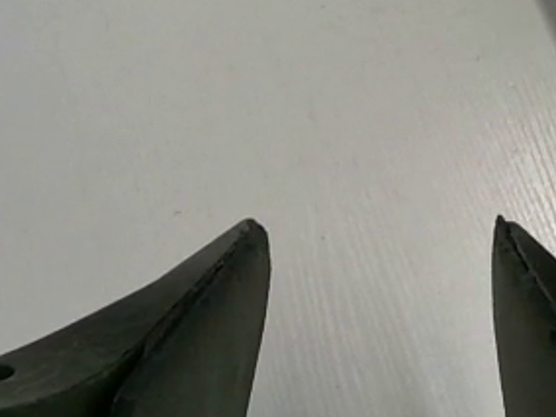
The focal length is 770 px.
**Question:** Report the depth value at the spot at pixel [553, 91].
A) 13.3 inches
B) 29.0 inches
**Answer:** A)

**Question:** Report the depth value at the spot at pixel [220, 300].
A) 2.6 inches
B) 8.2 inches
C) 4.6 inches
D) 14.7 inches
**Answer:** C)

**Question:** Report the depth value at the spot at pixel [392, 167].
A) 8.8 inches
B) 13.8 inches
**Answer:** B)

